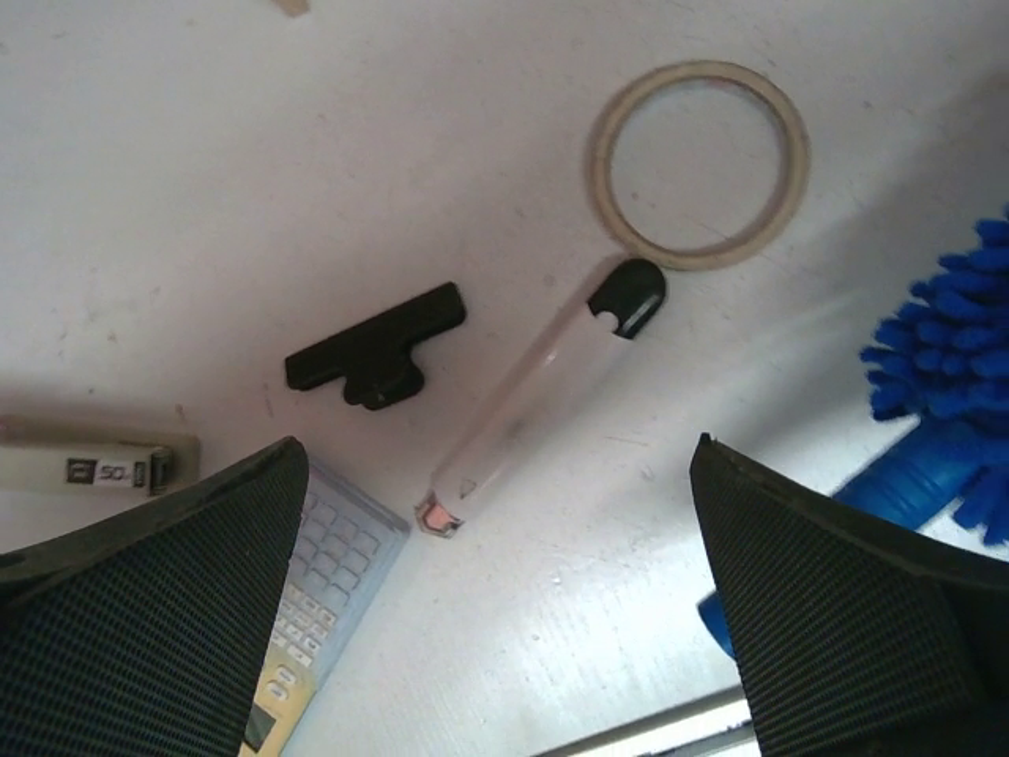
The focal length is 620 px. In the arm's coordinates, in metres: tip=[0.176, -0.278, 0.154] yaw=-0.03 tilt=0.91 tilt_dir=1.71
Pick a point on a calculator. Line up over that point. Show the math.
Calculator: at (349, 544)
Spot straight below the gripper: (566, 420)
Offset right in the picture ≈ -0.105 m
Offset up in the picture ≈ -0.062 m
Picture right, in the arm's axes = (cos(yaw), sin(yaw)) = (cos(-0.03), sin(-0.03)) = (1.000, -0.030)
Picture up, in the arm's axes = (-sin(yaw), cos(yaw)) = (0.030, 1.000)
Move = offset right · picture right + offset up · picture up = -0.105 · (1.000, -0.030) + (-0.062) · (0.030, 1.000) = (-0.107, -0.059) m
Goal = tip + move = (0.176, -0.278) + (-0.107, -0.059) = (0.069, -0.337) m
Distance to move = √((-0.107)² + (-0.059)²) = 0.122 m
Lined up before moving (within 0.02 m)? 0.122 ≥ 0.02, so no
